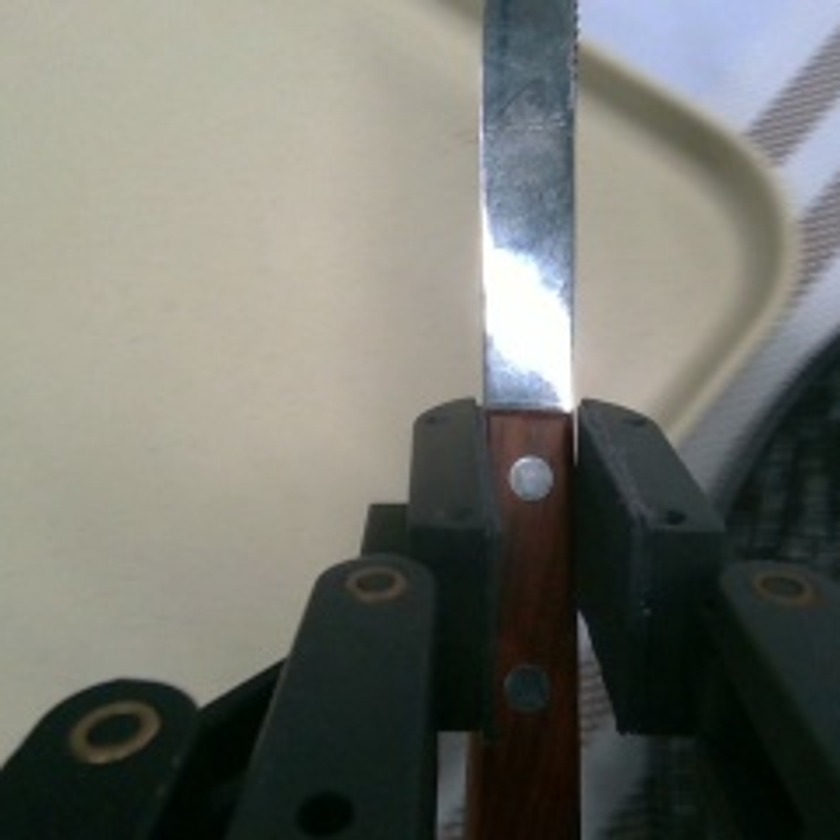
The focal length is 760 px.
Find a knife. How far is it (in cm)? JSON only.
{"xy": [523, 757], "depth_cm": 8.9}
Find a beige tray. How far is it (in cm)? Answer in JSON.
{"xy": [99, 218], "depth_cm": 18.6}
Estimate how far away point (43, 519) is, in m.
0.166
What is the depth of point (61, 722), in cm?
5.7
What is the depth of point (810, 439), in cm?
13.4
